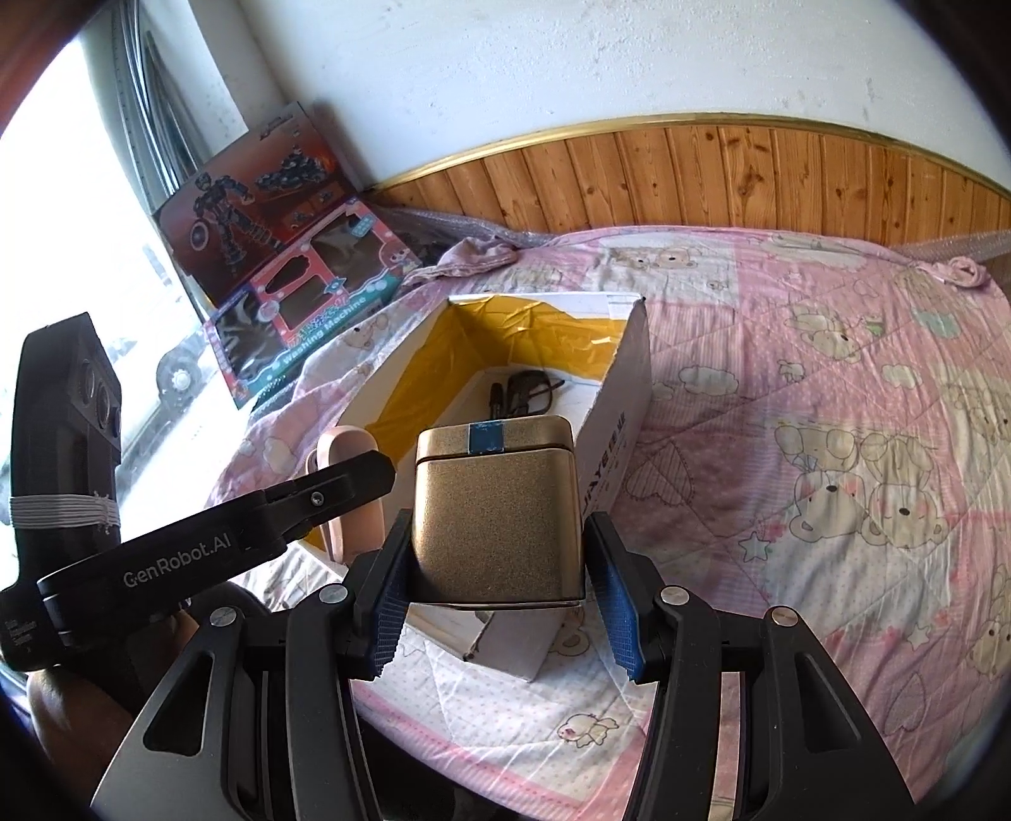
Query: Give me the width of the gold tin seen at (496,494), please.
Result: About 5cm, judging by the image.
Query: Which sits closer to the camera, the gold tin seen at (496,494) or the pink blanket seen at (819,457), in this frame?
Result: Pretty sure it's the gold tin.
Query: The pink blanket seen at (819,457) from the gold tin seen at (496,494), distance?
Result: Straight line: 34cm.
